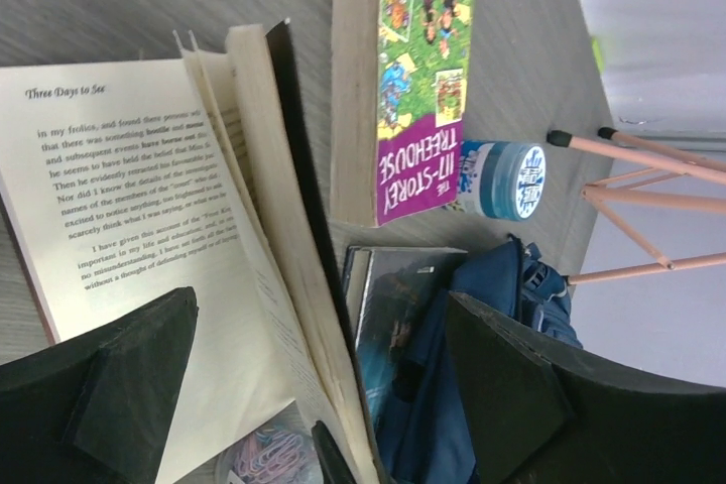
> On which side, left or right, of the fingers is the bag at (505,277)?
right
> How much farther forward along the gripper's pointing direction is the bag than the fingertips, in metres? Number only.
0.131
